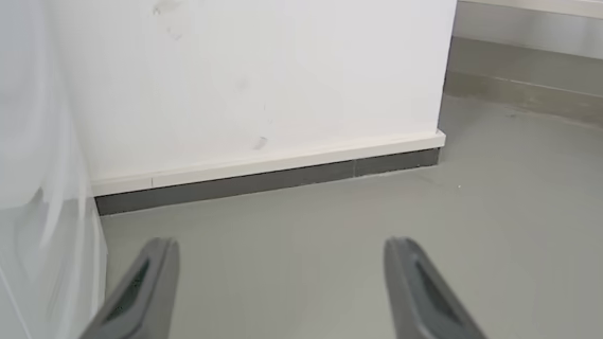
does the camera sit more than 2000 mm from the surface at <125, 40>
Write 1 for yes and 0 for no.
0
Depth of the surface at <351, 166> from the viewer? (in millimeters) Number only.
1042
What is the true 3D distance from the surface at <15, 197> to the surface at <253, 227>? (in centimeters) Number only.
53
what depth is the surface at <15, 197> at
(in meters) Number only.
0.43
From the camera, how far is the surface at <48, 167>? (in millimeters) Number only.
571
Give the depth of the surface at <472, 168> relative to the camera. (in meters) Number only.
1.10
